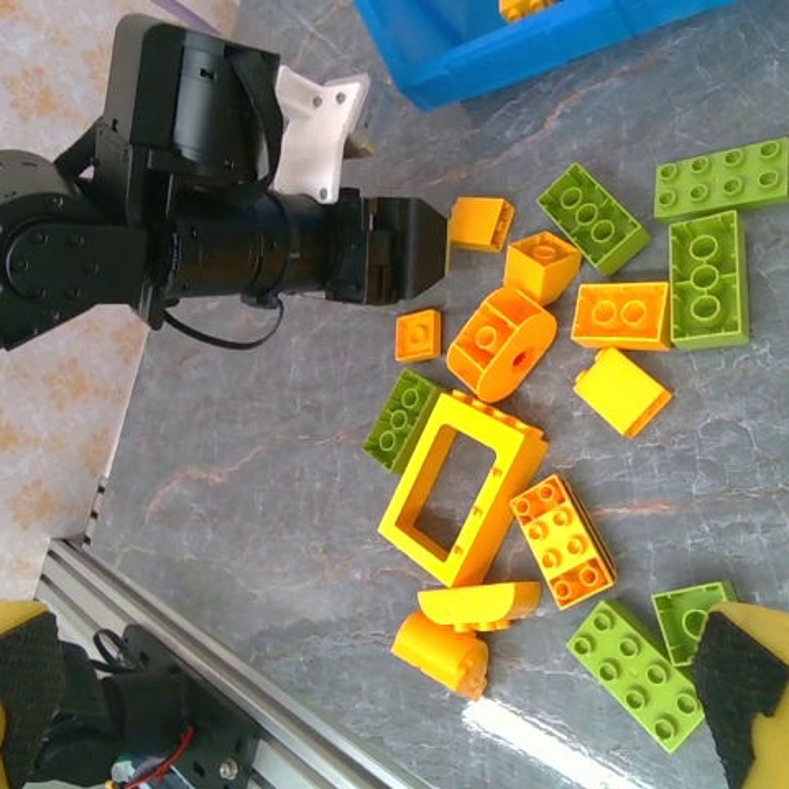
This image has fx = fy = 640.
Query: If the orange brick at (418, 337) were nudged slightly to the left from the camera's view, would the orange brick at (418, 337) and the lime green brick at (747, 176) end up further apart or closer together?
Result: further apart
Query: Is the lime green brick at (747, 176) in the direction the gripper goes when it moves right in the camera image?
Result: yes
